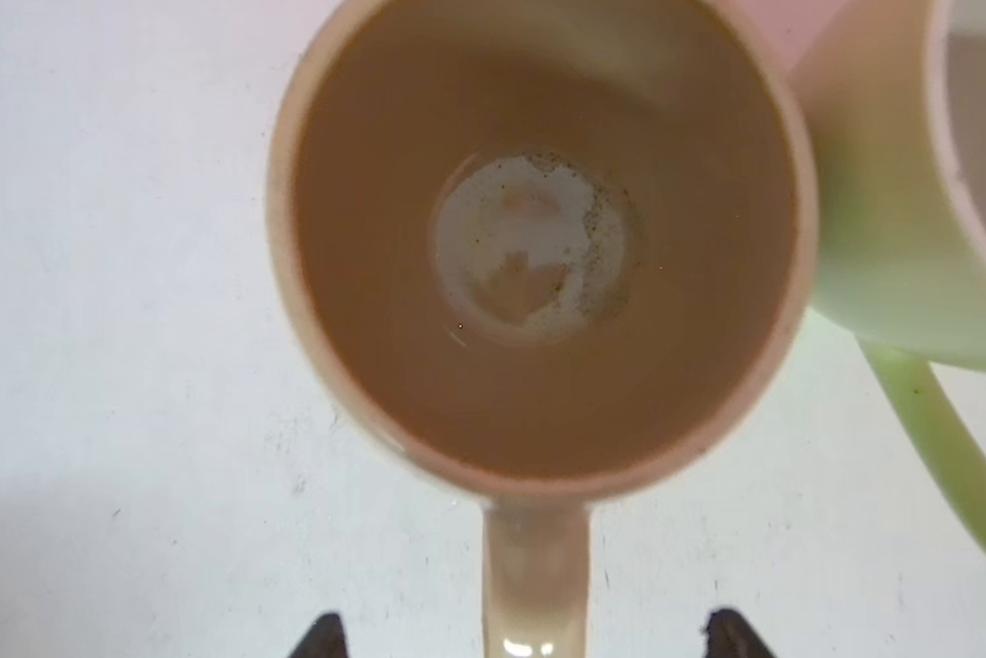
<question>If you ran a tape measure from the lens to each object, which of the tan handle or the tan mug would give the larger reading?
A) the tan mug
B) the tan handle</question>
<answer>A</answer>
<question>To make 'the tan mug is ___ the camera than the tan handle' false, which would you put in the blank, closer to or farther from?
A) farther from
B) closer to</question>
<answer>B</answer>
